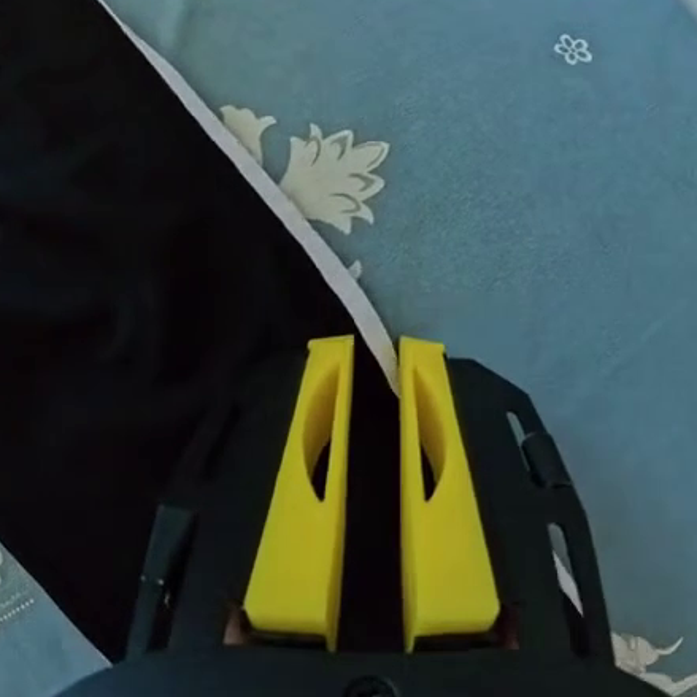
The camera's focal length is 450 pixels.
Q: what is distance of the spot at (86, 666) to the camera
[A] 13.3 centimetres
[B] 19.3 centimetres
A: B
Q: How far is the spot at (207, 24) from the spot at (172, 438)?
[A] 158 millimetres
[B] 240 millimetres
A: B
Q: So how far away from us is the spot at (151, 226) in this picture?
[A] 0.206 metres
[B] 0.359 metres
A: A
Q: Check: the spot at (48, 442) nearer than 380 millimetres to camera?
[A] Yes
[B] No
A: A
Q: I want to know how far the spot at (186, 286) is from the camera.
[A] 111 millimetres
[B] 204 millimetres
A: B
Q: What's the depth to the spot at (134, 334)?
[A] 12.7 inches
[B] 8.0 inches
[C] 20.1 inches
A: B
